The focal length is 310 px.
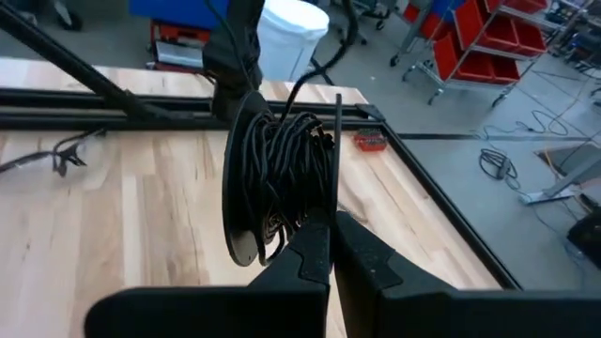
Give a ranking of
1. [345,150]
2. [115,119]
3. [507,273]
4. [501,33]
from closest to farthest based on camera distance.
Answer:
[115,119]
[507,273]
[345,150]
[501,33]

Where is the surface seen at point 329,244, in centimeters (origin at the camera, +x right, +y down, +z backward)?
(0.7, 1.9, -7.9)

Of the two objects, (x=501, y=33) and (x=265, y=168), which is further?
(x=501, y=33)

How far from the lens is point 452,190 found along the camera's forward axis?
2.100 m

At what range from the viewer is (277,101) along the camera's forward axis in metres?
0.645

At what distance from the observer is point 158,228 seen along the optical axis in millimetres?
385

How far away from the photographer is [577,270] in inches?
76.20

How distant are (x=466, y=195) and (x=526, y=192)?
70.2cm

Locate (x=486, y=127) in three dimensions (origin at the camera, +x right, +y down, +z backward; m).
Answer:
(1.869, -0.438, -3.044)

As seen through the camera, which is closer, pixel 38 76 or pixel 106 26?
pixel 38 76

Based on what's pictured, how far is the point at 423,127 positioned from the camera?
2.613 m

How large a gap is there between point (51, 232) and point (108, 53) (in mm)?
1952

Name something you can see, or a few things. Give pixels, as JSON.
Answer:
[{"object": "wound-up cord", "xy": [281, 174]}]

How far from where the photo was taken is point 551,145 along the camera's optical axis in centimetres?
324.6

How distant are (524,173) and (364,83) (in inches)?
63.29

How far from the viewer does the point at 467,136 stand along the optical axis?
108.25 inches

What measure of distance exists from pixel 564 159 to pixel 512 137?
61.5cm

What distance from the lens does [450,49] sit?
283.4cm
